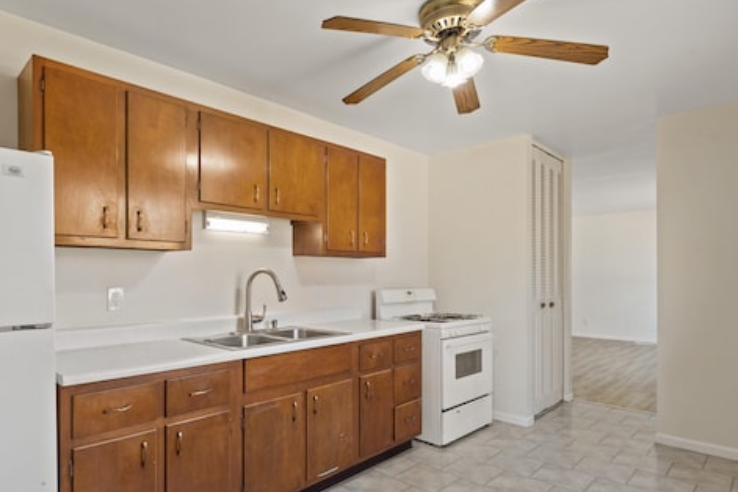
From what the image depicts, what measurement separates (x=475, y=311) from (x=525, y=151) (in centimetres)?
146

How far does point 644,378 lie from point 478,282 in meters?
3.03

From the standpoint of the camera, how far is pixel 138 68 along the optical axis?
8.21 ft

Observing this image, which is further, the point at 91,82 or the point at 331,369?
the point at 331,369

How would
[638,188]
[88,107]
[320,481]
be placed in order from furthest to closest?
[638,188]
[320,481]
[88,107]

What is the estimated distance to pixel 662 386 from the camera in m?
3.57

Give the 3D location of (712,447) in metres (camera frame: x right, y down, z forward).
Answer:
(2.46, 1.46, 3.33)

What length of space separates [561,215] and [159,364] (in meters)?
4.12

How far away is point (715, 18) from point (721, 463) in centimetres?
283

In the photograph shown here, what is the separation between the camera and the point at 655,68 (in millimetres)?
2815

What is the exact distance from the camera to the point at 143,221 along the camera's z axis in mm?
2192

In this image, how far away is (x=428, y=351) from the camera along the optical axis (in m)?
3.44

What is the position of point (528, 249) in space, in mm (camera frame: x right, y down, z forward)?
(1351, 46, 3962)

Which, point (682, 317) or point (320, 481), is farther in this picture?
point (682, 317)

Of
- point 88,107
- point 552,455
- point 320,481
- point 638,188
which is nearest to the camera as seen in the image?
point 88,107

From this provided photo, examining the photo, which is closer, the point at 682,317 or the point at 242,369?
the point at 242,369

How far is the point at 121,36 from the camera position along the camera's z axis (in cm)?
229

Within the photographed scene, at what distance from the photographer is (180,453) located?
191 centimetres

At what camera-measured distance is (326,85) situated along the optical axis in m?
2.93

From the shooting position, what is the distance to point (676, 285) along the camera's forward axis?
3.56m

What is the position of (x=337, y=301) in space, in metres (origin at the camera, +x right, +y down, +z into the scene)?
(-0.26, 0.46, 3.65)

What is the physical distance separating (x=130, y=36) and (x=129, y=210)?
90 cm

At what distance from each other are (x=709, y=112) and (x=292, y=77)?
118 inches
